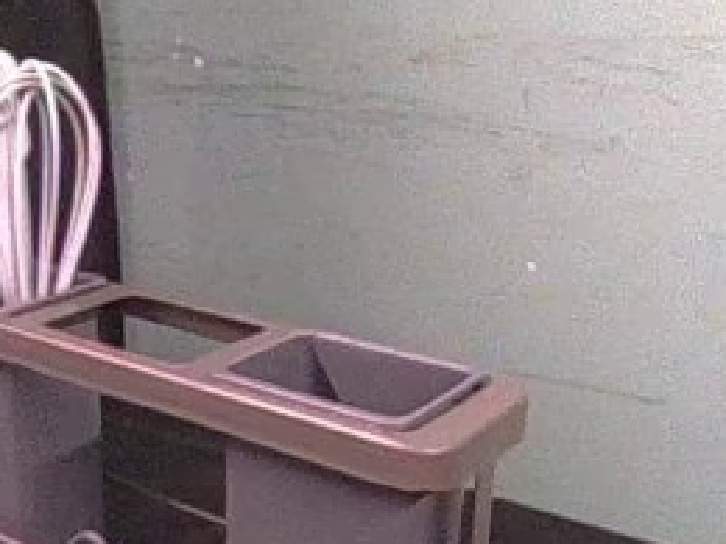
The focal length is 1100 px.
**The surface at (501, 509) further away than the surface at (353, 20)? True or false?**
false

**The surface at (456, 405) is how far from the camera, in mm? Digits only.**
299

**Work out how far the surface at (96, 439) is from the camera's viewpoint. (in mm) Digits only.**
402

